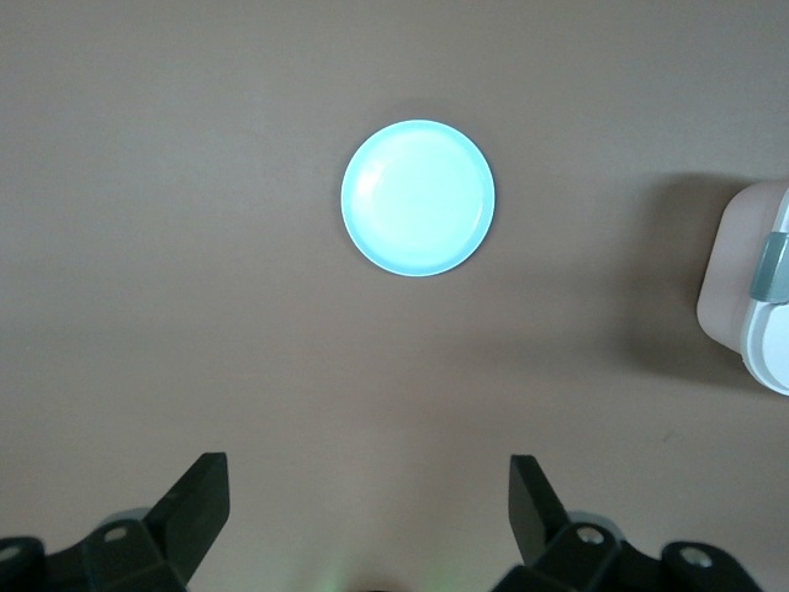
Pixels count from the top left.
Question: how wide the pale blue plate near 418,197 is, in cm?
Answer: 18.3 centimetres

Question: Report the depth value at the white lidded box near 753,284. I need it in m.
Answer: 0.450 metres

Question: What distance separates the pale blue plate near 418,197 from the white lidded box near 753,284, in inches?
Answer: 14.1 inches

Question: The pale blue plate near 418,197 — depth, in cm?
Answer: 58.3 centimetres

